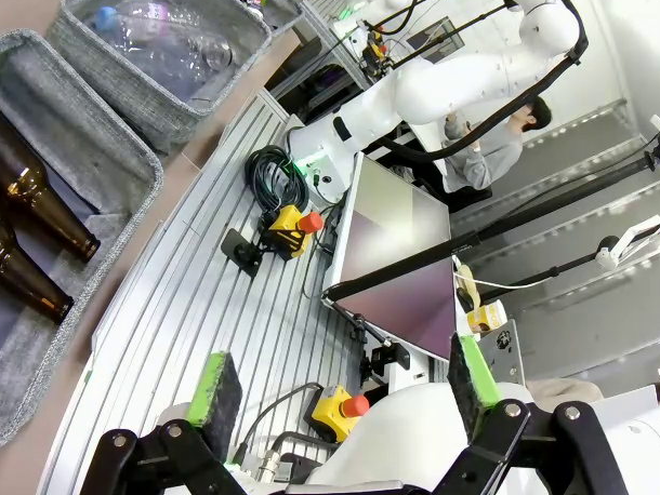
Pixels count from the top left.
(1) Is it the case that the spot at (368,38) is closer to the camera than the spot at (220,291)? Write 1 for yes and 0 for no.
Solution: 0
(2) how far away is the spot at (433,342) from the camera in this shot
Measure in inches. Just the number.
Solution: 34.3
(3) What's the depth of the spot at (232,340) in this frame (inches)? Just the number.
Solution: 23.6
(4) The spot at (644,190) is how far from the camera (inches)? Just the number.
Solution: 86.2
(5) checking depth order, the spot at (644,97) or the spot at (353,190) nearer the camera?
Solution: spot at (353,190)
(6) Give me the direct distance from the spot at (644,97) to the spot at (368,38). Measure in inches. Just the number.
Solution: 95.0
